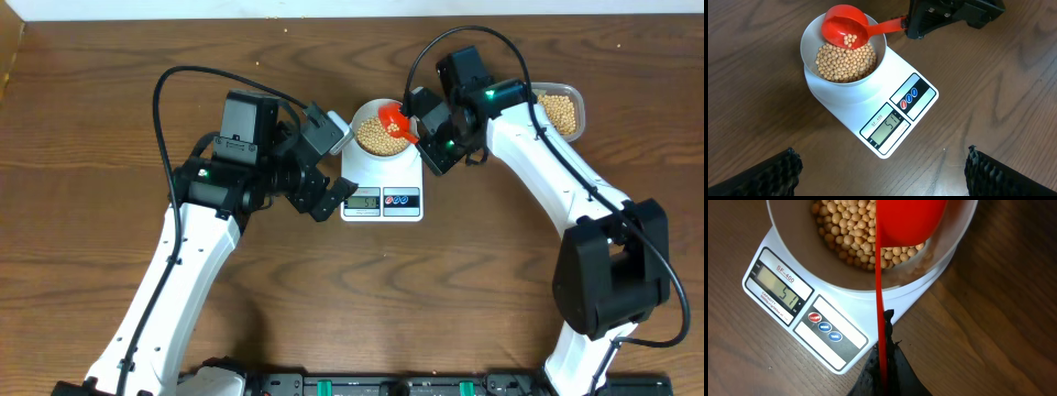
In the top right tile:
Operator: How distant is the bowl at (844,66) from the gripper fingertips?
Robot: Estimated at 8.1 in.
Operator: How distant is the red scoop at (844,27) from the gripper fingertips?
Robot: Estimated at 8.0 in.
